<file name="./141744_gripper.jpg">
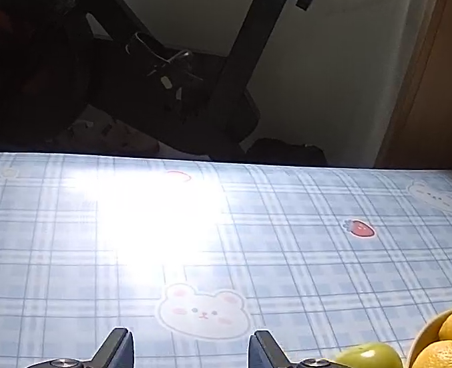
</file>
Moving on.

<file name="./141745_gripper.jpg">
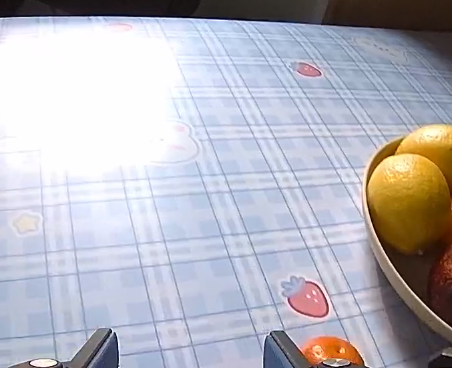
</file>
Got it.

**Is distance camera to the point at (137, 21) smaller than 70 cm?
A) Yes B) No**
A

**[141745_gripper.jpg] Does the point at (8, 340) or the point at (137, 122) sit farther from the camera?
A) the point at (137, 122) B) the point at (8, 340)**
A

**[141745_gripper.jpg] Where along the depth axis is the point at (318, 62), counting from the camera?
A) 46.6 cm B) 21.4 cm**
A

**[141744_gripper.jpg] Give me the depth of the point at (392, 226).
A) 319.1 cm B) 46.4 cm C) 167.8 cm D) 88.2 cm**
B

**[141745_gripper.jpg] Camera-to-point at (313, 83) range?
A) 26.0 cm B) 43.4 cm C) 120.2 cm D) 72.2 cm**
B

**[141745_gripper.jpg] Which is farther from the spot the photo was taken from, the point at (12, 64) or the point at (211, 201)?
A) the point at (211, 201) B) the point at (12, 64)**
B

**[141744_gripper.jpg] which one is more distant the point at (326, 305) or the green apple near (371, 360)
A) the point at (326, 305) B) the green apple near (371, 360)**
A

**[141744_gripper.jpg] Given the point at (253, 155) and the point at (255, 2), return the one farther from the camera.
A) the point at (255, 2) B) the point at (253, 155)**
B

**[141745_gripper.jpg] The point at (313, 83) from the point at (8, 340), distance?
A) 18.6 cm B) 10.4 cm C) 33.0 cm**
C

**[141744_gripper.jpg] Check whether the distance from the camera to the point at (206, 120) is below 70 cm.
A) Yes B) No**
B

